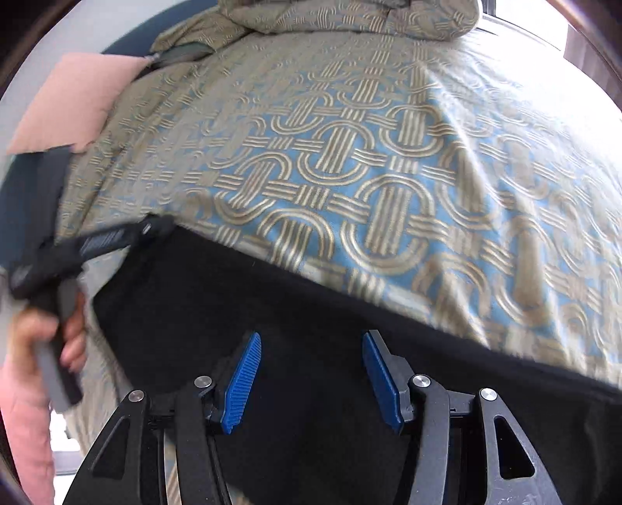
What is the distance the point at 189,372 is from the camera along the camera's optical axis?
0.18 m

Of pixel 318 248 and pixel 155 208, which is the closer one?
pixel 318 248

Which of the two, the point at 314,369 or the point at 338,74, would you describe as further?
the point at 338,74

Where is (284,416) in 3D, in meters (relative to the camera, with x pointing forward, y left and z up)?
(0.147, 0.020, -0.103)

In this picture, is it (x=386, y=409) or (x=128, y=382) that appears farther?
(x=128, y=382)

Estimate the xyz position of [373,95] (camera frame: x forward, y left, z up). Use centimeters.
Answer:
(24.1, -8.1, 23.0)

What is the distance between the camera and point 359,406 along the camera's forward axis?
13.8 centimetres

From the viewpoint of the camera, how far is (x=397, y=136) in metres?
0.21

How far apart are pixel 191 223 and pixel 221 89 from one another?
336mm

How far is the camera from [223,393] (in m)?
0.07

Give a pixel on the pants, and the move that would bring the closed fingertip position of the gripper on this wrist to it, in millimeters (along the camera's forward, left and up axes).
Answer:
[311, 303], offset (45, 2, 14)

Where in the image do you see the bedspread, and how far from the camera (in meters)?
(373, 175), 0.206 meters

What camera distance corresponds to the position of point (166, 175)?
11.76 inches

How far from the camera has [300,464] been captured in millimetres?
130

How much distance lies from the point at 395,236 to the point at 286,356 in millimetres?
126

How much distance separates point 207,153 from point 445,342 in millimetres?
352

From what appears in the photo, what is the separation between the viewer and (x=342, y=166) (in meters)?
0.22

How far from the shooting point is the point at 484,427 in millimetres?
48

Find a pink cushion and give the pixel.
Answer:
(74, 101)

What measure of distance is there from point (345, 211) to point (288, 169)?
0.272 feet
